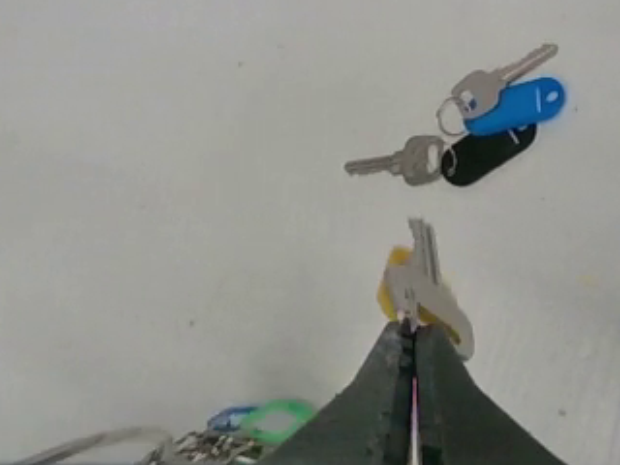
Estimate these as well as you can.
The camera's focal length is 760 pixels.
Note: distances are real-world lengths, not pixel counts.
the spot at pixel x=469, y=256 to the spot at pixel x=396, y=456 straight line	26 centimeters.
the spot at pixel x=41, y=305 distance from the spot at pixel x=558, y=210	32 centimeters.
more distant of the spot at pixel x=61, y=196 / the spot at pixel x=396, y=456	The spot at pixel x=61, y=196.
